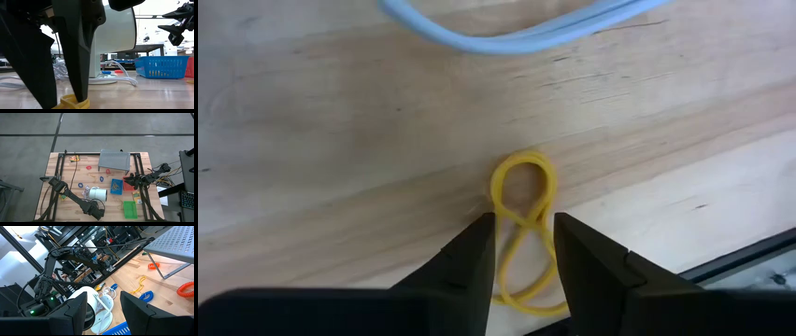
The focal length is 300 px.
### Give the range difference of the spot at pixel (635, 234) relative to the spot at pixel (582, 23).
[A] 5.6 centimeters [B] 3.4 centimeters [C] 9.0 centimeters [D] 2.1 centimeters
[A] 5.6 centimeters

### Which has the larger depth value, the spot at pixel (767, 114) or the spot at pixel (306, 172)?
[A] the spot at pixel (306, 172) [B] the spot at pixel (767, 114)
[B] the spot at pixel (767, 114)

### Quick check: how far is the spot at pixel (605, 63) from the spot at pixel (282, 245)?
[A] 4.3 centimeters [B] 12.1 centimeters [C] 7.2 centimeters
[B] 12.1 centimeters

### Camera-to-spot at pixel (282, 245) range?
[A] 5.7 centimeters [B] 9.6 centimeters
[B] 9.6 centimeters

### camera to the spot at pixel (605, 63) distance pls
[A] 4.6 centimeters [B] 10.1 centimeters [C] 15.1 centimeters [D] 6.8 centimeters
[B] 10.1 centimeters

